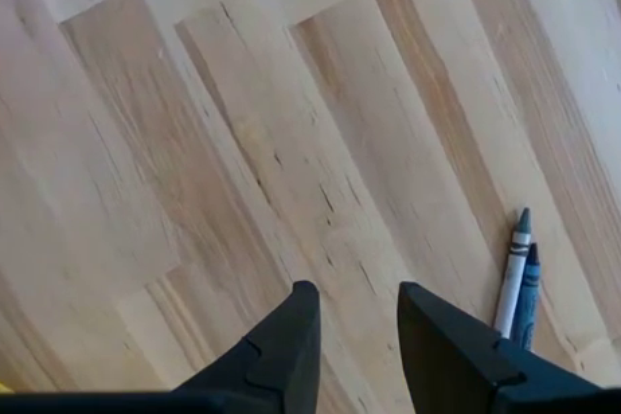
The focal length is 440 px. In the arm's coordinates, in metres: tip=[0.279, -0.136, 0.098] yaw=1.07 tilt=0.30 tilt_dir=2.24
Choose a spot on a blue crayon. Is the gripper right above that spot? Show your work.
Blue crayon: at (528, 292)
Going straight down, the gripper lands at: (320, 244)
Error right in the picture ≈ 0.110 m
Error up in the picture ≈ -0.026 m
Picture right, in the arm's axes = (cos(yaw), sin(yaw)) = (cos(1.07), sin(1.07)) = (0.480, 0.877)
Picture up, in the arm's axes = (-sin(yaw), cos(yaw)) = (-0.877, 0.480)
Move = error right · picture right + error up · picture up = 0.110 · (0.480, 0.877) + (-0.026) · (-0.877, 0.480) = (0.076, 0.084) m
Goal = tip + move = (0.279, -0.136) + (0.076, 0.084) = (0.355, -0.052) m
Distance to move = √(0.076² + 0.084²) = 0.113 m
Lined up (within 0.02 m)? 0.113 ≥ 0.02, so no
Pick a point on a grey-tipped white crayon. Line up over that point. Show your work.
Grey-tipped white crayon: at (520, 245)
Going straight down, the gripper lands at: (320, 244)
Error right in the picture ≈ 0.103 m
Error up in the picture ≈ -0.002 m
Picture right, in the arm's axes = (cos(yaw), sin(yaw)) = (cos(1.07), sin(1.07)) = (0.480, 0.877)
Picture up, in the arm's axes = (-sin(yaw), cos(yaw)) = (-0.877, 0.480)
Move = error right · picture right + error up · picture up = 0.103 · (0.480, 0.877) + (-0.002) · (-0.877, 0.480) = (0.051, 0.089) m
Goal = tip + move = (0.279, -0.136) + (0.051, 0.089) = (0.330, -0.047) m
Distance to move = √(0.051² + 0.089²) = 0.103 m
Lined up already (within 0.02 m)? 0.103 ≥ 0.02, so no
